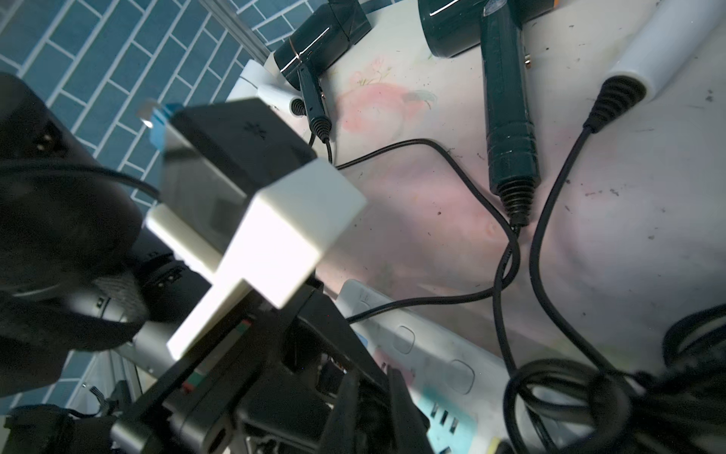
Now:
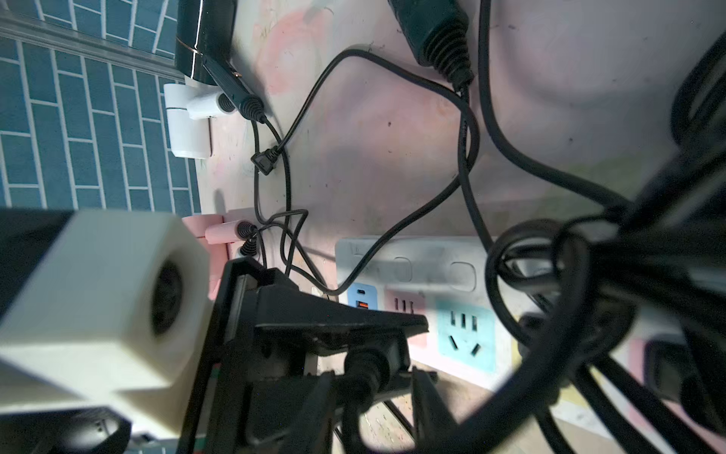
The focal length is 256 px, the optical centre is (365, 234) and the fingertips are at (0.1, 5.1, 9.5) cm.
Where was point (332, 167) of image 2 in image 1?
[369, 215]
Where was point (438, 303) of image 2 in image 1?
[426, 389]
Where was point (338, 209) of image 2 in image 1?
[356, 250]
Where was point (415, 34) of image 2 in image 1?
[498, 171]
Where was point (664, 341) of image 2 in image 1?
out of view
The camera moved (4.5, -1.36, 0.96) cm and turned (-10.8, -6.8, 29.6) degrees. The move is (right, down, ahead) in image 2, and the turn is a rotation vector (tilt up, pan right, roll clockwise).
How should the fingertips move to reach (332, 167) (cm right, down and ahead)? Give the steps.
In image 1: (369, 215)
Lens distortion: small
With the camera's turn undone = (369, 215) rotated by (10.8, 6.8, -29.6) degrees = (376, 160)
Disparity in x = 376 − 332 = 44 px
Pixels from centre = 376 − 365 = 11 px
Depth = (focal length × move right − pixels from centre × move ahead) / disparity = (256 × 4.5 − 11 × 0.96) / 44 = (1152 − 10.56) / 44 = 1141.44 / 44 = 25.9 cm
Right of the camera ≈ -3.3 cm
Down from the camera ≈ -6.3 cm
From the fingertips = (right, down, depth) − fingertips = (-3.3, -6.3, 25.9) − (0.1, 5.1, 9.5) = (-3.4, -11.4, 16.4) cm
Would closing now pinch that exact spot? no
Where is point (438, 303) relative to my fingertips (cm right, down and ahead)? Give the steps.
In image 1: (426, 389)
Lens distortion: small, but non-square pixels can throw off triangulation
Depth ≈ 15.7 cm
Right of the camera ≈ 4.5 cm
Down from the camera ≈ 3.9 cm
From the fingertips = (right, down, depth) − fingertips = (4.5, 3.9, 15.7) − (0.1, 5.1, 9.5) = (4.4, -1.2, 6.2) cm
Would closing now pinch that exact spot? no
